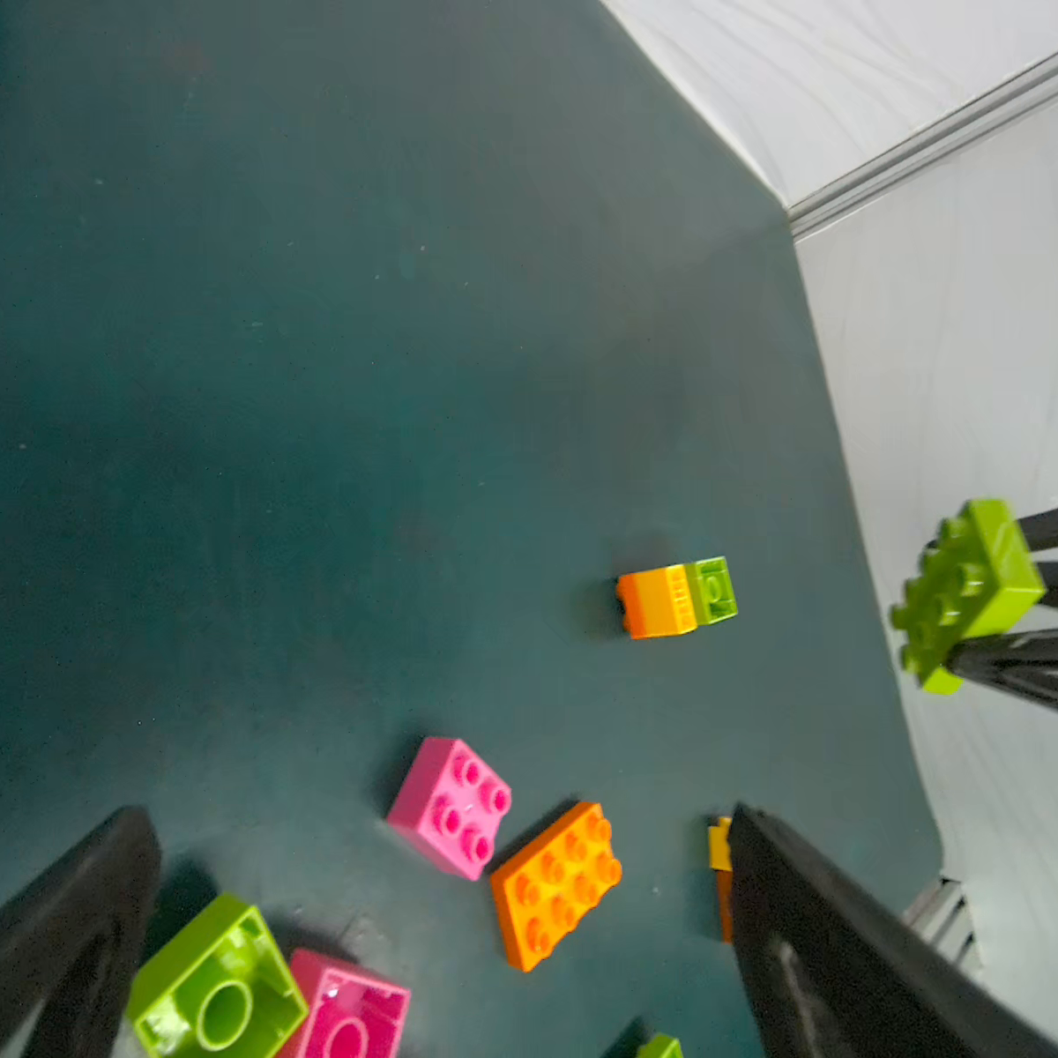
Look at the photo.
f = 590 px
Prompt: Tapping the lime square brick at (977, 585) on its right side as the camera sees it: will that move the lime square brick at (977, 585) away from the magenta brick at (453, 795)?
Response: No

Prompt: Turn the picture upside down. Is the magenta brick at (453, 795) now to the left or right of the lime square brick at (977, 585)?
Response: Right

